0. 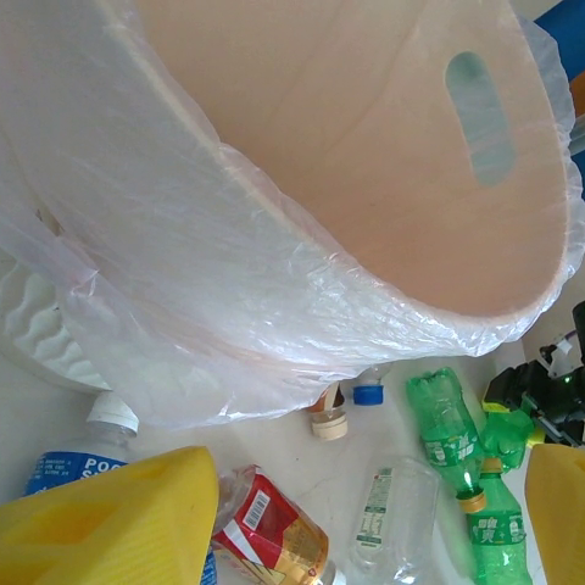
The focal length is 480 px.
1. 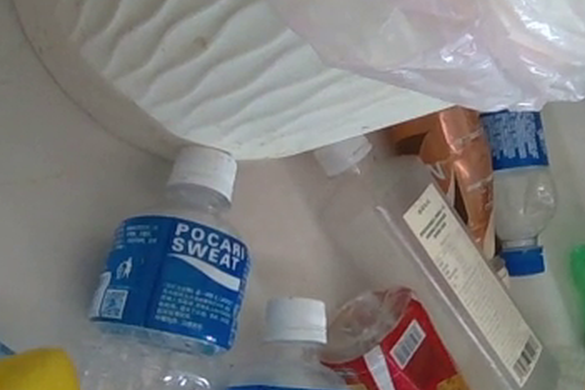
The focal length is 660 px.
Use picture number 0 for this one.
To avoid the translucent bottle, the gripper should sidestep left.
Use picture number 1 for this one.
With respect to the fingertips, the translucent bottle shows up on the left side of the frame.
